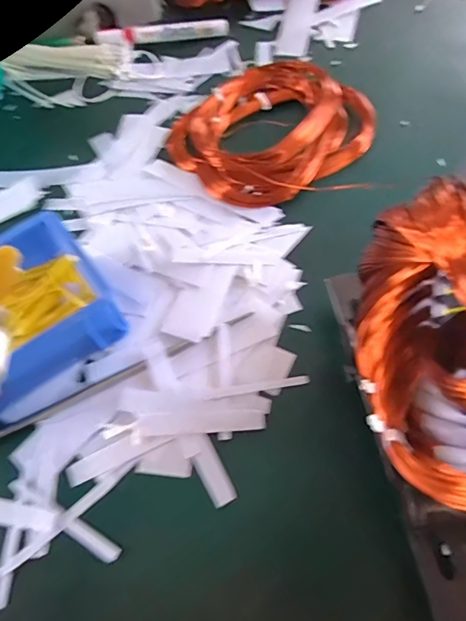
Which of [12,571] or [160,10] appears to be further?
[160,10]

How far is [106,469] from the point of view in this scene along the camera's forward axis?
27.3 cm

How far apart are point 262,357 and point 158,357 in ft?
0.23

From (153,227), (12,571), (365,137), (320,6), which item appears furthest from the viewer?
(320,6)

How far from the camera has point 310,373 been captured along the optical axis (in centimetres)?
29.6

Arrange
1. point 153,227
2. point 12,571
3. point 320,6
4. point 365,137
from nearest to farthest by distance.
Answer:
point 12,571 < point 153,227 < point 365,137 < point 320,6

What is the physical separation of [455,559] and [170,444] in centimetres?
16.6

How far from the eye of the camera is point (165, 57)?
48.1 centimetres

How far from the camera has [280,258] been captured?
334 mm

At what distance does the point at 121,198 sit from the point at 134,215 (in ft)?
0.08

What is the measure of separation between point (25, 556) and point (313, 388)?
0.20 m

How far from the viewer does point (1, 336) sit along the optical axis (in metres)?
0.22

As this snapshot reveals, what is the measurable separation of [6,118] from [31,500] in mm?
382

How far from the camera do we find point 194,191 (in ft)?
1.22

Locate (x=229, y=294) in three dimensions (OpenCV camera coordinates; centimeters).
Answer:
(-0.2, -1.2, 32.0)

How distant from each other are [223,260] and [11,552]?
233 millimetres

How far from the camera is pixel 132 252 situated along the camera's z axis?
34.4 centimetres

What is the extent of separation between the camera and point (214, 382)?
0.29 meters

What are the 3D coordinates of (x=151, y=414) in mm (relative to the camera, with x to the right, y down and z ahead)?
(-53, 68, 282)

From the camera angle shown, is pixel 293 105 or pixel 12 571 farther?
pixel 293 105

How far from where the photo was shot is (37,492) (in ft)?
0.88

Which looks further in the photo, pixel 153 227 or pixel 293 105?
pixel 293 105

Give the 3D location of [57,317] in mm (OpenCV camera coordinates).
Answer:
(-122, 5, 299)
